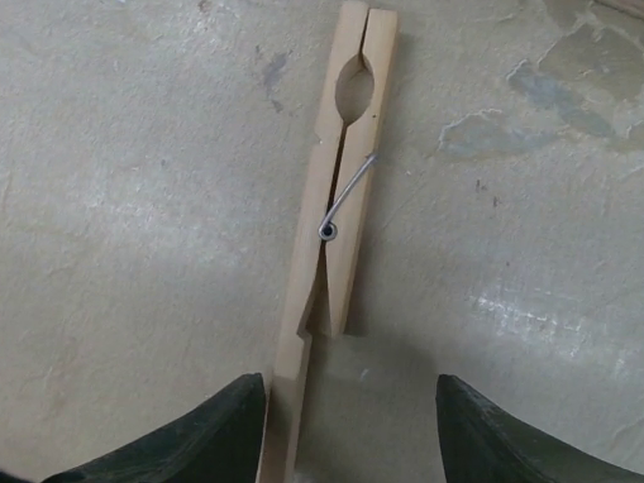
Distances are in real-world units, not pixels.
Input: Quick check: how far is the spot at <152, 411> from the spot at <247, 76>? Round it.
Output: Approx. 4 inches
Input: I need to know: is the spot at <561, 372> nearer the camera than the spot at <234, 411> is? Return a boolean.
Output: False
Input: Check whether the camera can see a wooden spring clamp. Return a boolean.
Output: True
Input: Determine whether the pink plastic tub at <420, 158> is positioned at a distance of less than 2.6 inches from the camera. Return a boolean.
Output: I can't find the pink plastic tub in this picture.
